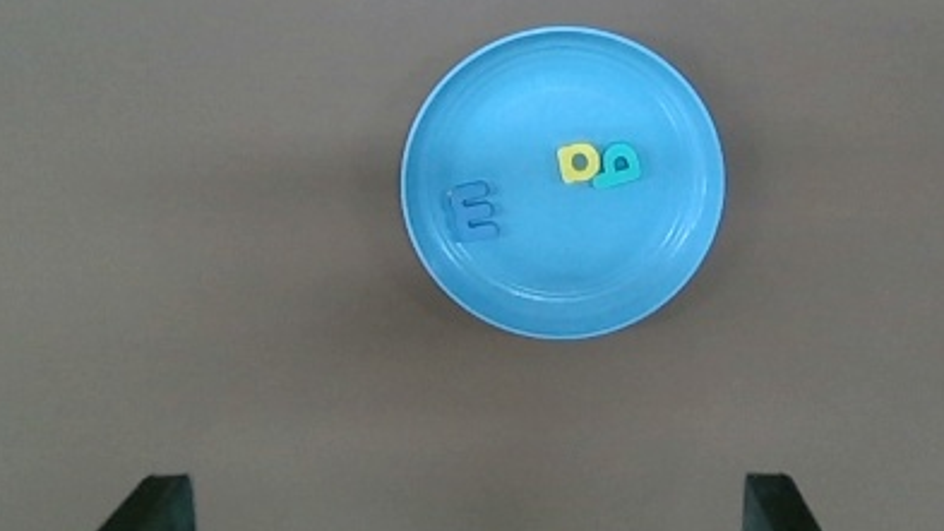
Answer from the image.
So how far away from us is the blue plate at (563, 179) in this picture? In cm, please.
The camera depth at the blue plate at (563, 179) is 58.8 centimeters.
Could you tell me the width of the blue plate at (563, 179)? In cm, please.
To fit around the blue plate at (563, 179), the fingers should spread 19.7 centimeters.
